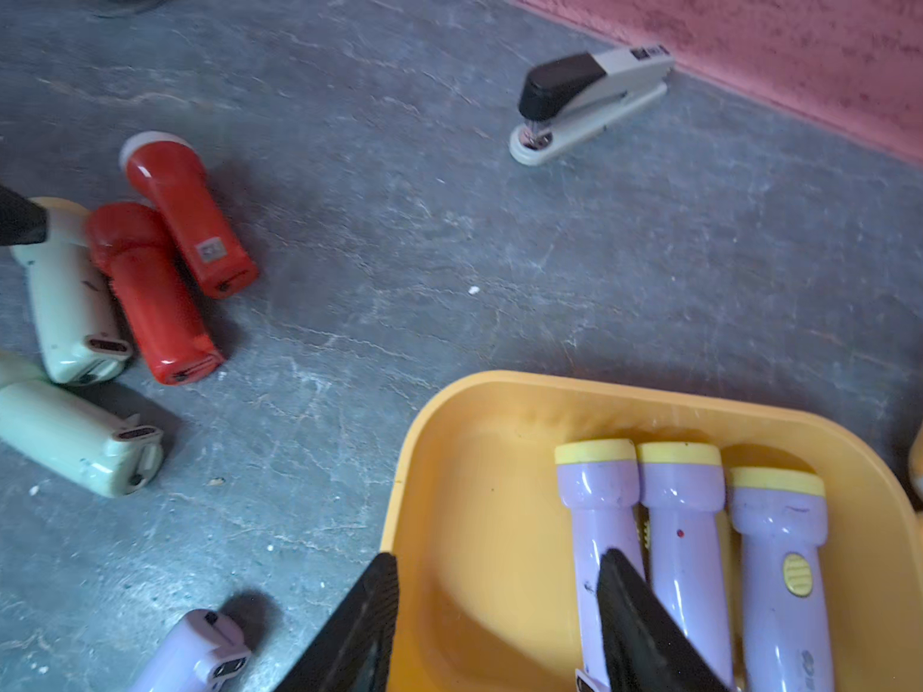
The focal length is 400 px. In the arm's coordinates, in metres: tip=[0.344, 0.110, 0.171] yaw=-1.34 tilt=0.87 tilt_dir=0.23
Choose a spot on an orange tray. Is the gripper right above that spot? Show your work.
Orange tray: pixel (485, 495)
Going straight down, the gripper lands at: (492, 554)
Error right in the image: about -0.005 m
Error up in the image: about 0.031 m
Image right, in the arm's axes = (cos(yaw), sin(yaw)) = (cos(-1.34), sin(-1.34)) = (0.229, -0.973)
Image up, in the arm's axes = (-sin(yaw), cos(yaw)) = (0.973, 0.229)
Move = error right * image right + error up * image up = -0.005 * (0.229, -0.973) + 0.031 * (0.973, 0.229) = (0.029, 0.012) m
New position = tip + move = (0.344, 0.110) + (0.029, 0.012) = (0.373, 0.122) m
Length of the move = sqrt(0.029^2 + 0.012^2) = 0.031 m
Lined up (within 0.02 m)? 0.031 >= 0.02, so no
